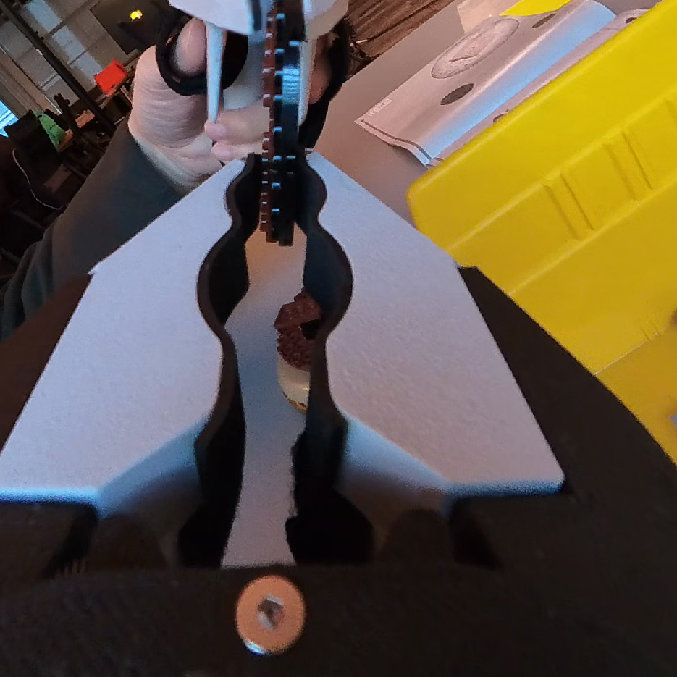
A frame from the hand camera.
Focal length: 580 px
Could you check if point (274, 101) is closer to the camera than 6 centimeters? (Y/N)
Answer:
N
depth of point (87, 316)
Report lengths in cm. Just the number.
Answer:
8.5
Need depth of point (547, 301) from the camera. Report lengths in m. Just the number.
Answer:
0.217
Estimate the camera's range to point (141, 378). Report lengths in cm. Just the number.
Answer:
7.8
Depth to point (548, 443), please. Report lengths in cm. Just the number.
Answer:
7.6
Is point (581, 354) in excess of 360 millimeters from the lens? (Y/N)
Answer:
N
